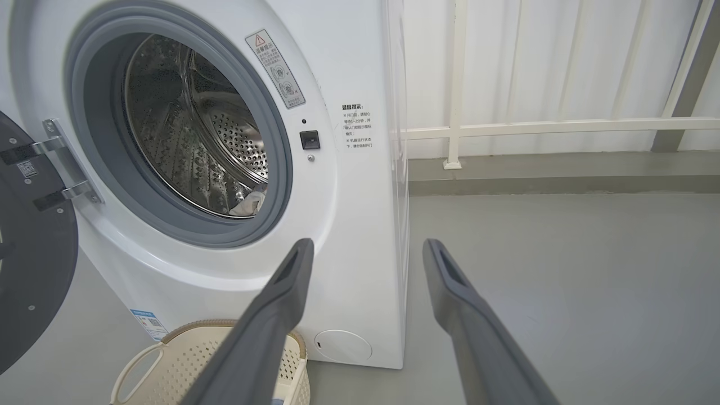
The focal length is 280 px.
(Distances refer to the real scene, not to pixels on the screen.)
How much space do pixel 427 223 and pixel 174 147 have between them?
0.73 metres

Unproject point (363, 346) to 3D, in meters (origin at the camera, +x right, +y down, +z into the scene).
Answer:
(0.003, 0.248, 0.468)

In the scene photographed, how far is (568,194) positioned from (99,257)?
1.30 meters

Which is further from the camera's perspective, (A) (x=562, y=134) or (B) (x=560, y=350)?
(A) (x=562, y=134)

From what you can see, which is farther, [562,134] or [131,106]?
[562,134]

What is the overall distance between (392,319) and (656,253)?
29.19 inches

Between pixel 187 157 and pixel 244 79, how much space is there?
16.92 inches

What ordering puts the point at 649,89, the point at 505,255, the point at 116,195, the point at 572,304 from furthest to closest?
the point at 649,89 → the point at 505,255 → the point at 572,304 → the point at 116,195

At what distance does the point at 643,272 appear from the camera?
61.6 cm

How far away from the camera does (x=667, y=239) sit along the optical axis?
696 mm

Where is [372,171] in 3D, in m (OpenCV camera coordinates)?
(0.013, -0.034, 0.307)

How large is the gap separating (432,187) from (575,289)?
53.5cm

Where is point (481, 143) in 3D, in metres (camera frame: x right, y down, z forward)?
(0.496, -0.241, 1.130)

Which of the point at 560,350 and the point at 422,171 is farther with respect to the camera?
the point at 422,171

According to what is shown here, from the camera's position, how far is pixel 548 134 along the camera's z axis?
106.9 cm

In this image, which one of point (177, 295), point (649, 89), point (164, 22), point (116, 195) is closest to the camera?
point (164, 22)

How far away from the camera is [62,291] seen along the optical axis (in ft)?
1.27

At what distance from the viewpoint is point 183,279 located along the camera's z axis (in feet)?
1.54

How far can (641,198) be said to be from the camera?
0.87m

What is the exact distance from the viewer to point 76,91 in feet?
1.10

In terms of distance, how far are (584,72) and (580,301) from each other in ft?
2.51

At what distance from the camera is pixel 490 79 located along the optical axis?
0.94m

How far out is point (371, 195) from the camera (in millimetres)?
322
